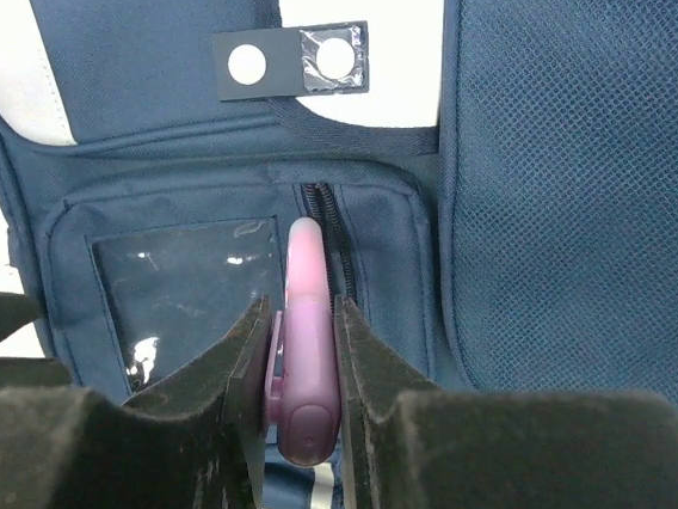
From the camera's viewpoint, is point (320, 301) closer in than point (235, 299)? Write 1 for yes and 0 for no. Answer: 1
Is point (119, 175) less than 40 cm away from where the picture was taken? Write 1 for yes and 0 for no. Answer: 1
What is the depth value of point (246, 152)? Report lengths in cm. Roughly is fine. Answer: ~18 cm
